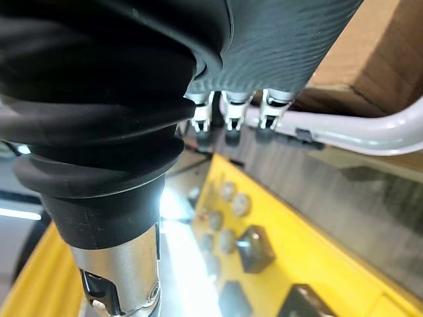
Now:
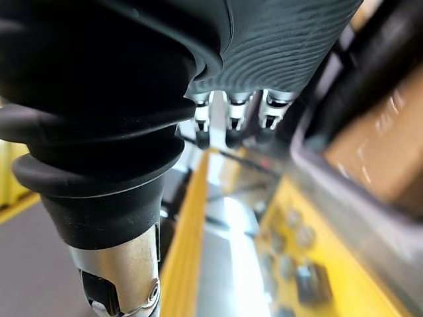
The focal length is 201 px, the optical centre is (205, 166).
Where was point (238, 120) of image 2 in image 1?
on the gripper
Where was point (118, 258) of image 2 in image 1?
on the gripper
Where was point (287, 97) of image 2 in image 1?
on the gripper
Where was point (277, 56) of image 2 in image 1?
on the gripper
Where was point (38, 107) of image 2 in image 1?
on the gripper
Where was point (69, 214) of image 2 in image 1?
on the gripper
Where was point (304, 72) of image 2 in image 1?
on the gripper
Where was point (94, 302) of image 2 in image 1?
on the gripper
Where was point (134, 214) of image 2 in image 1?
on the gripper
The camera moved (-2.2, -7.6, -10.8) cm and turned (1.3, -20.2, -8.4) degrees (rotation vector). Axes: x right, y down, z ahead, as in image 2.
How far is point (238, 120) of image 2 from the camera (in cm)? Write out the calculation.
In image 1: it moves with the camera, so can't triangulate
Depth ≈ 15.3 cm
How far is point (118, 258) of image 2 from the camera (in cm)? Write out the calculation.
In image 1: it moves with the camera, so can't triangulate
Depth ≈ 7.1 cm
